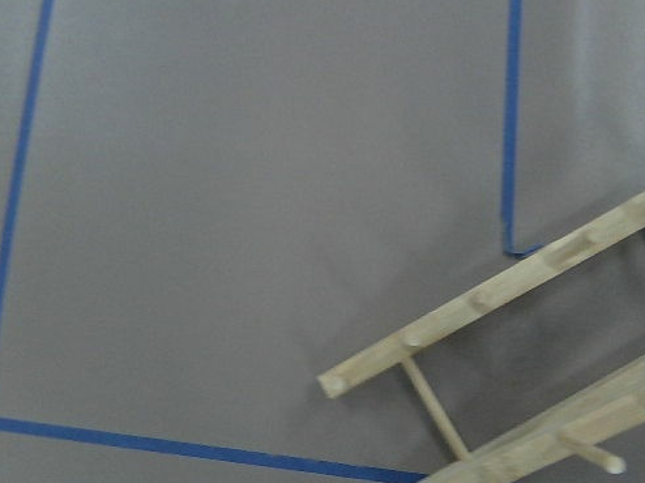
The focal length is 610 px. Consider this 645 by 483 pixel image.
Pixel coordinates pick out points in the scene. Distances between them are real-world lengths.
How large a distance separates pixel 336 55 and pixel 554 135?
0.601 ft

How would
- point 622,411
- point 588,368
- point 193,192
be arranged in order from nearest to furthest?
point 622,411, point 588,368, point 193,192

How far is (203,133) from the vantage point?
49.4 cm

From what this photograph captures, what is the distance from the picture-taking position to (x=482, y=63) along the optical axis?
19.10 inches

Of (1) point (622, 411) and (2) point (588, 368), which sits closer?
(1) point (622, 411)

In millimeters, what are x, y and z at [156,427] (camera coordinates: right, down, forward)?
(-127, 141, 459)

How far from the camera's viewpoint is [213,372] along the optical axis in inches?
18.20

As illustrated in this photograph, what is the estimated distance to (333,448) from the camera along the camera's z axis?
1.465 feet

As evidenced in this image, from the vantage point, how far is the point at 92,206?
1.612 feet

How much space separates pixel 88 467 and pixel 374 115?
351 millimetres

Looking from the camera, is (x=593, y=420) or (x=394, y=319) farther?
(x=394, y=319)

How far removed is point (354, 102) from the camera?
488mm

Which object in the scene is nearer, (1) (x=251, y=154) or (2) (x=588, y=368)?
(2) (x=588, y=368)

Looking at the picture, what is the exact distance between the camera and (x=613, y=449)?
1.416 ft

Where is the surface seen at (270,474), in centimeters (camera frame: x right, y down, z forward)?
(-3.8, 17.2, 44.7)

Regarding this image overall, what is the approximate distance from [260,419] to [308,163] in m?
0.201

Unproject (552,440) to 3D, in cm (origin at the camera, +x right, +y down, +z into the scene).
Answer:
(13.6, 11.7, 35.8)

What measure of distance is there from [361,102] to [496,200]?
0.432 feet

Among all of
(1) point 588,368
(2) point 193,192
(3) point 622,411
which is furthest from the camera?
(2) point 193,192

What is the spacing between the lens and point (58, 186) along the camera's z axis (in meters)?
0.496

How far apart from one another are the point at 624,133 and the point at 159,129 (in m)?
0.365

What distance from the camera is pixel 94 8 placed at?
52.1 centimetres

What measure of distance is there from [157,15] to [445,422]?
1.324ft
